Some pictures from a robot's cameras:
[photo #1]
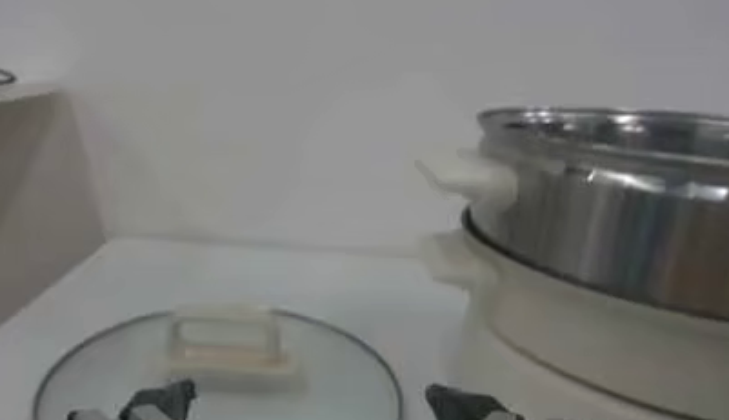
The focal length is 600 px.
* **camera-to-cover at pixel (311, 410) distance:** 45.2 cm
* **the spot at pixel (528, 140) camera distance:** 35.1 cm
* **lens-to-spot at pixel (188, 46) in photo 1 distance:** 73.7 cm
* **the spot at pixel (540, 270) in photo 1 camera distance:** 34.7 cm
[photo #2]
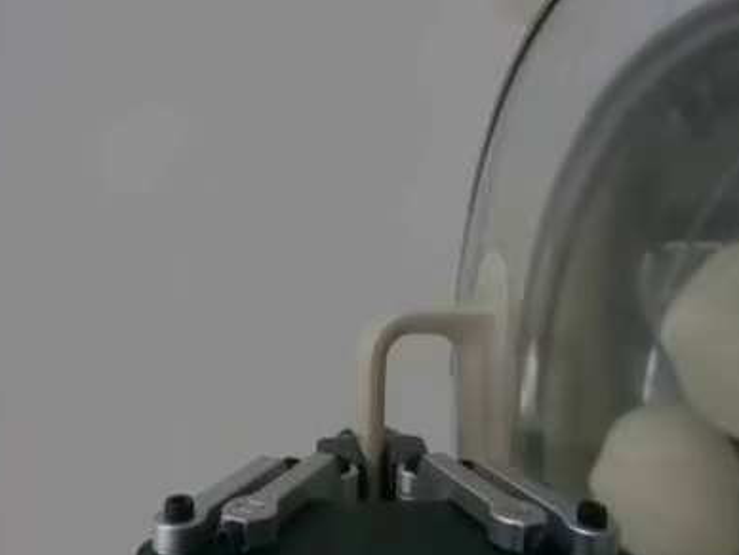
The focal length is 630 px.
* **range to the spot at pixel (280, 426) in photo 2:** 54.2 cm
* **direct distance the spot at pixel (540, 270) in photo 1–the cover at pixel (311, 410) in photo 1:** 21.1 cm
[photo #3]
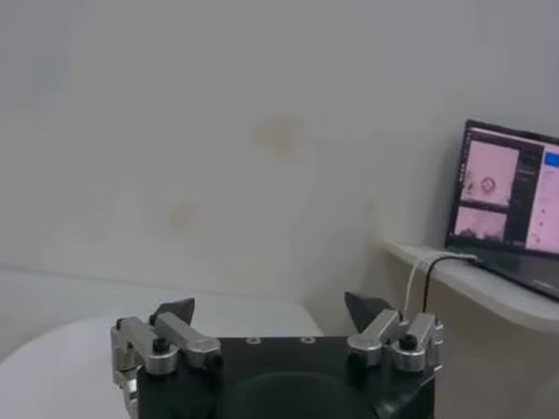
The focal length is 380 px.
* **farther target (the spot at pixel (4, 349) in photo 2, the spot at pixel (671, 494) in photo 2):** the spot at pixel (4, 349) in photo 2
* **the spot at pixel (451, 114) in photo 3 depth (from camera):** 77.7 cm
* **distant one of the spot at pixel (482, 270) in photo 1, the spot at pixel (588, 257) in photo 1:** the spot at pixel (482, 270) in photo 1
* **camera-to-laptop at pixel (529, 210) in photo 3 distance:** 79.1 cm
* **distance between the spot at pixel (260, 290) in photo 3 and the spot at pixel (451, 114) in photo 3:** 52.1 cm
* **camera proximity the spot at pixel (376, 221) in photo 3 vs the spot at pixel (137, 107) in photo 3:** the spot at pixel (137, 107) in photo 3
